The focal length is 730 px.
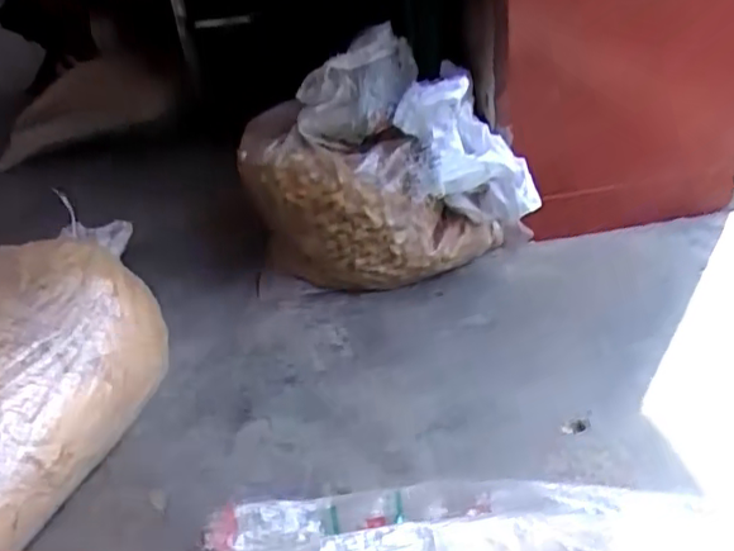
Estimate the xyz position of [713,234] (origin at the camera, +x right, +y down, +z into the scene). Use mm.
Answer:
(701, -82, 1451)

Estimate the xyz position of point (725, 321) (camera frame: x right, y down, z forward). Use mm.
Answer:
(639, 81, 1273)

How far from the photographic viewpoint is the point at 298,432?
3.550ft

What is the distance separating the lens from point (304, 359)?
3.876ft

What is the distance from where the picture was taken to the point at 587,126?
1.402m

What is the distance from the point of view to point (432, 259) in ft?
4.399

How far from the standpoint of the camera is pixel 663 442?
0.997m

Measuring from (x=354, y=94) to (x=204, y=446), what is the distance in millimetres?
668

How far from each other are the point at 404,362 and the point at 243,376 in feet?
0.827

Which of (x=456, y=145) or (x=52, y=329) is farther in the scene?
(x=456, y=145)

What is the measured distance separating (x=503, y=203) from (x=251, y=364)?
20.39 inches

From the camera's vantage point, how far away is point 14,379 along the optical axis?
911mm

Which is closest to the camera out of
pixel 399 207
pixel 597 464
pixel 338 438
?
pixel 597 464

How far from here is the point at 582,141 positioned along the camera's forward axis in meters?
1.402

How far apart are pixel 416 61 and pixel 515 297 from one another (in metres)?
0.512

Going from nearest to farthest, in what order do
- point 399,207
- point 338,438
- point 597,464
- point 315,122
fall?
point 597,464, point 338,438, point 399,207, point 315,122

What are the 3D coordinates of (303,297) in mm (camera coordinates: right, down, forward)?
(-121, 41, 1383)

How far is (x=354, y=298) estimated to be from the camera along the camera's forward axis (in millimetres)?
1346

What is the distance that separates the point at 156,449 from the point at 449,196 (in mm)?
627

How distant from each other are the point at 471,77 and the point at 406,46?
13.5 cm

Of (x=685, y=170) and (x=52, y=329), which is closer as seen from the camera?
(x=52, y=329)

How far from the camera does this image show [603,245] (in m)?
1.391

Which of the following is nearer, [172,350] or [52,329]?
[52,329]
